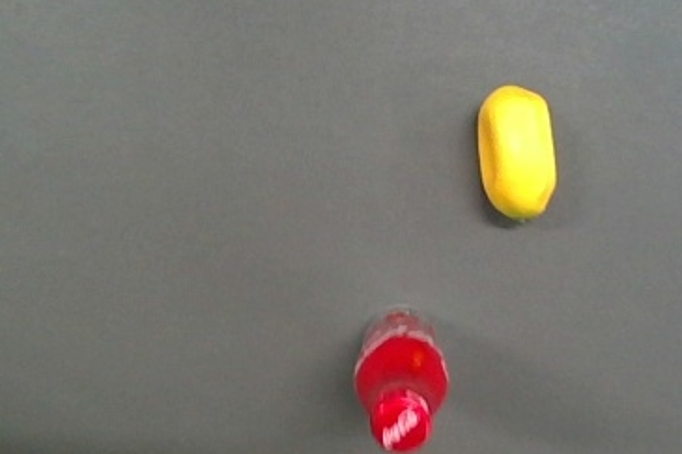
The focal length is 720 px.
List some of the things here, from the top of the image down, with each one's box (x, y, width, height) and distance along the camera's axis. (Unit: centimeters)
yellow toy fruit: [478, 84, 79, 136]; 44.1 cm
red bottle: [355, 308, 93, 146]; 36.0 cm

